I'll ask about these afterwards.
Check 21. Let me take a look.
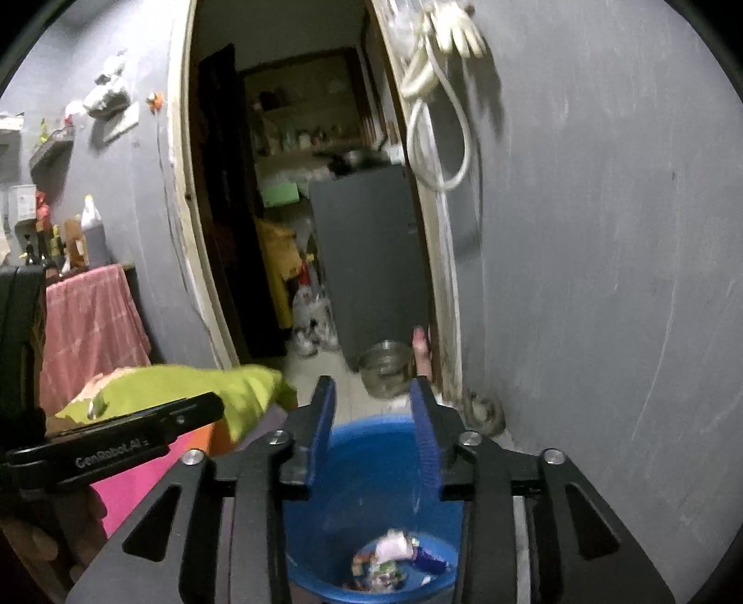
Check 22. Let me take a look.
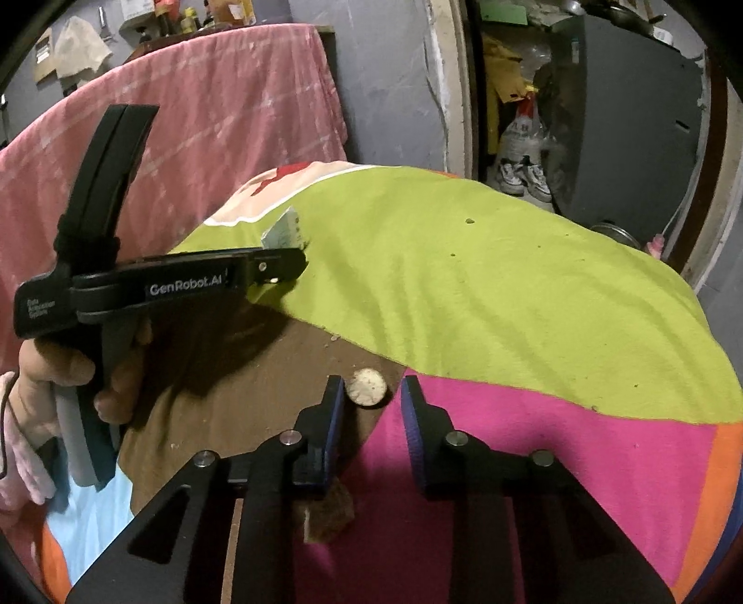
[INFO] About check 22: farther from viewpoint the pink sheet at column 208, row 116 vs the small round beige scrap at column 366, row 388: The pink sheet
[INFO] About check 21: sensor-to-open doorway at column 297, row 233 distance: 70.2 in
